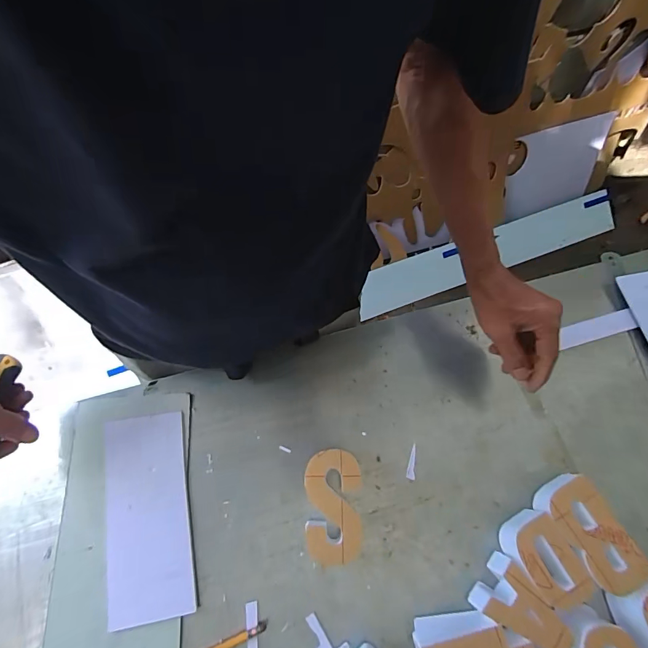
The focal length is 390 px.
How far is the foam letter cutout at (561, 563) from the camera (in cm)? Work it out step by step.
Edges: (512, 516), (584, 601)
Physical span ≈ 11.9 cm
Span in the image = sqrt((584 - 512)^2 + (601 - 516)^2) = 111 px
Distance from the camera = focal length * physical span / span in the image = 390 * 11.9 / 111 = 41.8 cm
